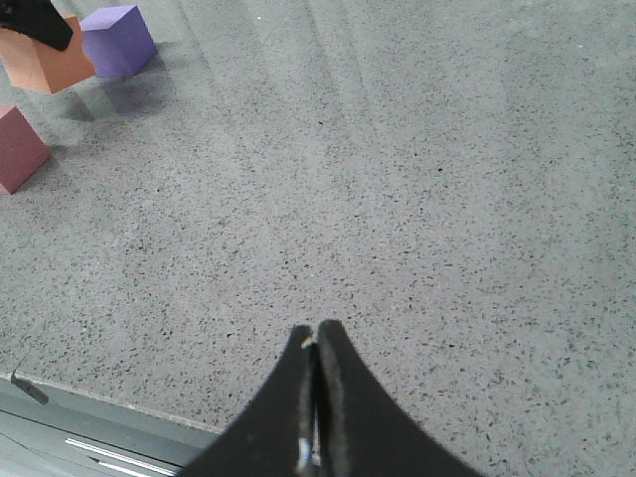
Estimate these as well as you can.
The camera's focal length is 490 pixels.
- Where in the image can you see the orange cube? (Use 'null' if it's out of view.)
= (44, 63)
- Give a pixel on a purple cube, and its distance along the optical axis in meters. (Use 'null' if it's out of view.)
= (118, 40), 0.564 m
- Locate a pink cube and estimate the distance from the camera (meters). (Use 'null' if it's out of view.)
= (17, 147), 0.465 m
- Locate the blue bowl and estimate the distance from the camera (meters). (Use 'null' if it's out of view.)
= null
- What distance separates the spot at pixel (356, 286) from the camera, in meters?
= 0.305
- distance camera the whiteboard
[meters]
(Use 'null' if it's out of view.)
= null
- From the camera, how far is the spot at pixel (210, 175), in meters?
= 0.420
